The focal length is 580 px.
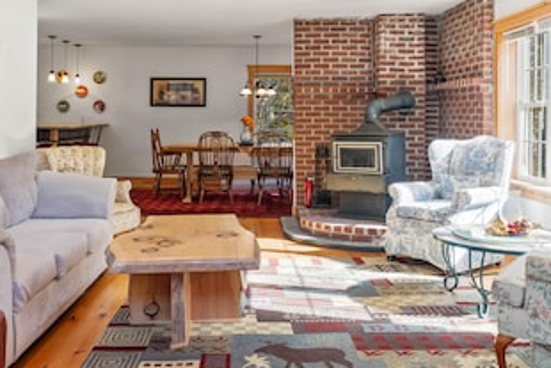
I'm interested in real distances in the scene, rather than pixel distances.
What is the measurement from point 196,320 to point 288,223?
296cm

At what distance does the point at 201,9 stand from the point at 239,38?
2471 mm

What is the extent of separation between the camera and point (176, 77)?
969cm

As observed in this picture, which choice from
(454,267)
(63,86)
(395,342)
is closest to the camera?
(395,342)

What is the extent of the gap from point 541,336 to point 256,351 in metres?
1.31

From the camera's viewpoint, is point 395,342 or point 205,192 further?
point 205,192

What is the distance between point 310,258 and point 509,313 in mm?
2514

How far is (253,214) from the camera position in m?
7.11

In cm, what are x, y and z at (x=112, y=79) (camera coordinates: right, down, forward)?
(-280, -180, 963)

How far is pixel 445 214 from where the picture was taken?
4.53 m

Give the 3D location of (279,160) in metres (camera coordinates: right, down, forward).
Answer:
(0.05, -0.34, 8.09)

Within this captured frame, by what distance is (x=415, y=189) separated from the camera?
503cm

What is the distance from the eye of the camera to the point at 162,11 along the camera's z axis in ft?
19.9

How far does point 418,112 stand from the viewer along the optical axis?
645cm

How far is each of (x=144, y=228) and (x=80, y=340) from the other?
0.73 m

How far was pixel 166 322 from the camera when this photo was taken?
10.9ft

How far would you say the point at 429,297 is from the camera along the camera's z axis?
3.95 meters

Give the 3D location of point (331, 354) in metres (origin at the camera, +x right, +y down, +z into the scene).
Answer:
(0.27, 0.84, 2.98)

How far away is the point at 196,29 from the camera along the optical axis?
7408 mm

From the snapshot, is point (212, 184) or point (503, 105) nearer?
point (503, 105)

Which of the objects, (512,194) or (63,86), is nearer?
(512,194)

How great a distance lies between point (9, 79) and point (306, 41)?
322cm

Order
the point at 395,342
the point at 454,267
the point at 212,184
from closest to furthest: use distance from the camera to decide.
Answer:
the point at 395,342 → the point at 454,267 → the point at 212,184
